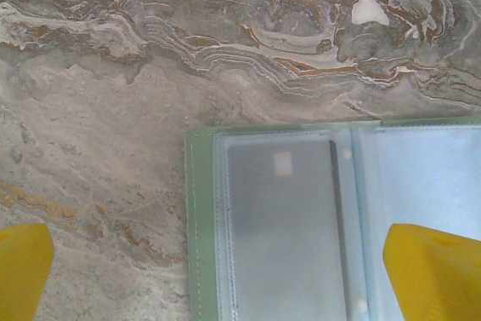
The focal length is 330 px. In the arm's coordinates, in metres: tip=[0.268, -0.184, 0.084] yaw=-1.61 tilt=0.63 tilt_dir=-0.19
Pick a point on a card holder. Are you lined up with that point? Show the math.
Card holder: pixel (200, 219)
Going straight down, the gripper lands at: (202, 215)
Gap right in the image: about -0.001 m
Gap up in the image: about -0.002 m
Image right, in the arm's axes = (cos(yaw), sin(yaw)) = (cos(-1.61), sin(-1.61)) = (-0.039, -0.999)
Image up, in the arm's axes = (-sin(yaw), cos(yaw)) = (0.999, -0.039)
Move = gap right * image right + gap up * image up = -0.001 * (-0.039, -0.999) + (-0.002) * (0.999, -0.039) = (-0.002, 0.001) m
Goal = tip + move = (0.268, -0.184) + (-0.002, 0.001) = (0.266, -0.183) m
Length of the move = sqrt((-0.002)^2 + 0.001^2) = 0.002 m
Lined up (within 0.02 m)? 0.002 < 0.02, so yes
